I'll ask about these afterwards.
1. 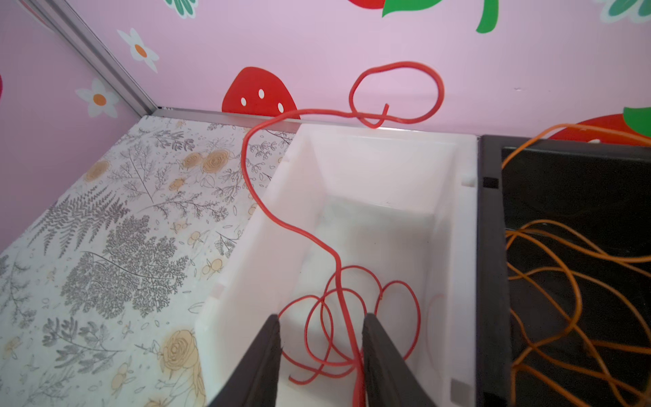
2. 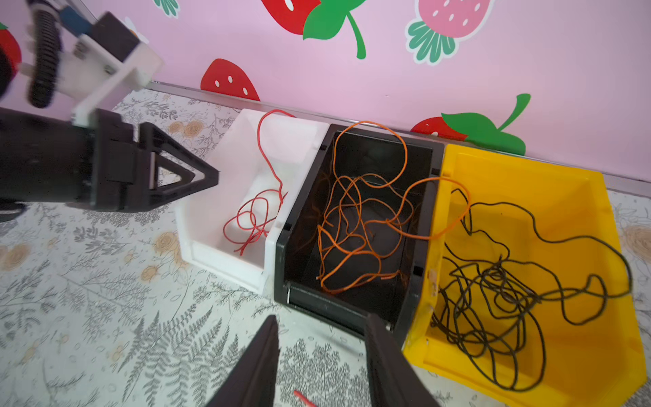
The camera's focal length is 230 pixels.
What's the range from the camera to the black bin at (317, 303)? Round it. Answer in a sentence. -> The black bin at (317, 303) has a depth from the camera of 21 centimetres.
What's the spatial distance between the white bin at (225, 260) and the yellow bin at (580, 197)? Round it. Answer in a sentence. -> The white bin at (225, 260) and the yellow bin at (580, 197) sit about 33 centimetres from each other.
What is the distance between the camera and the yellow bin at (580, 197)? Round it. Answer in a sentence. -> The camera's distance to the yellow bin at (580, 197) comes out to 19 centimetres.
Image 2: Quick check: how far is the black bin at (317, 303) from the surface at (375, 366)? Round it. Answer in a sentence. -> The real-world distance between the black bin at (317, 303) and the surface at (375, 366) is approximately 14 centimetres.
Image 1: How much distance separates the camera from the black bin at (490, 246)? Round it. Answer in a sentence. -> Seen from the camera, the black bin at (490, 246) lies at a depth of 10 centimetres.
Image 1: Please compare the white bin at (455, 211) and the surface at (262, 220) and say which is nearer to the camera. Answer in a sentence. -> The nearer to the camera, of the white bin at (455, 211) and the surface at (262, 220), is the white bin at (455, 211).
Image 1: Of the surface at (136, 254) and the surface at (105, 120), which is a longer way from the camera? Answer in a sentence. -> Of the surface at (136, 254) and the surface at (105, 120), the more distant from the viewpoint is the surface at (105, 120).
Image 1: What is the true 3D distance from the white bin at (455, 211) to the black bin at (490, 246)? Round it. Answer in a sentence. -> distance from the white bin at (455, 211) to the black bin at (490, 246) is roughly 2 centimetres
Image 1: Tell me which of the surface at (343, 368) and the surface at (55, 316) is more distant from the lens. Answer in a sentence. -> Measured from the camera, the farther of the surface at (343, 368) and the surface at (55, 316) is the surface at (55, 316).
